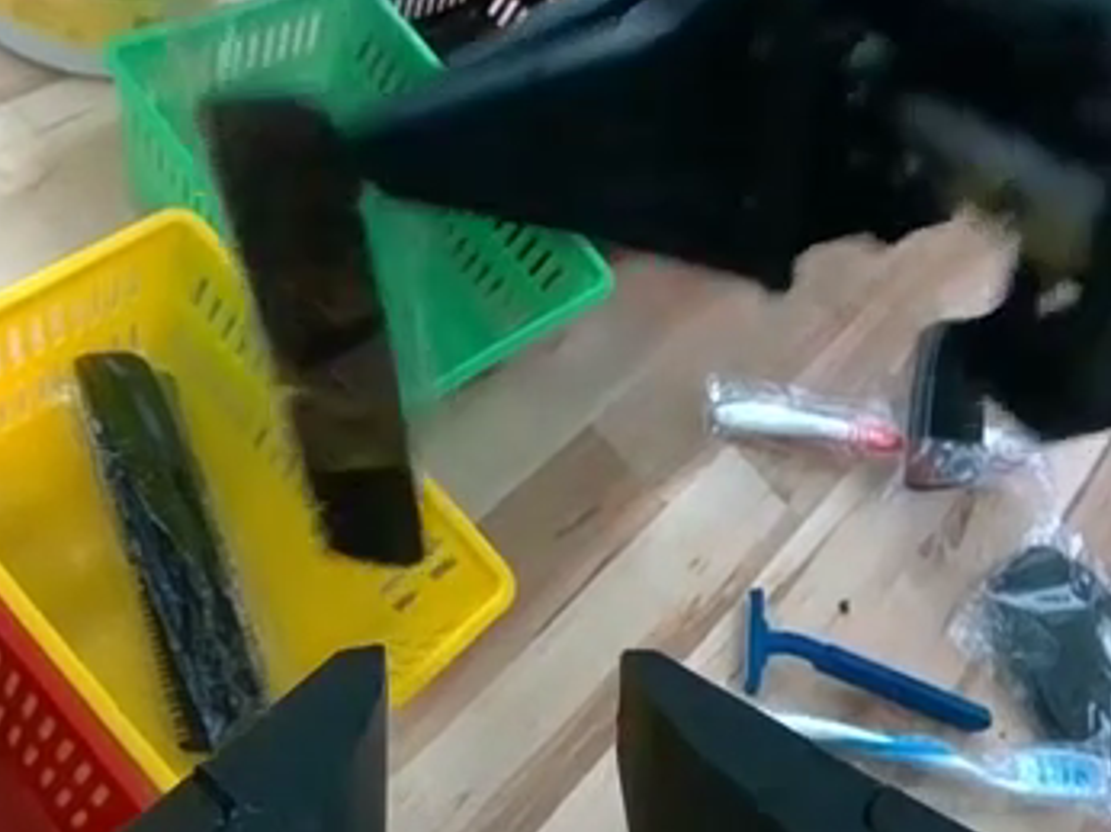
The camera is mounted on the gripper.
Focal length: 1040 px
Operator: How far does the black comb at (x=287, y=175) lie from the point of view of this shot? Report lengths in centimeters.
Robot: 17.6 cm.
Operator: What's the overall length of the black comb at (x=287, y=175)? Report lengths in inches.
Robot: 3.6 in.
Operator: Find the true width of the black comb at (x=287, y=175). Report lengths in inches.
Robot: 0.8 in.
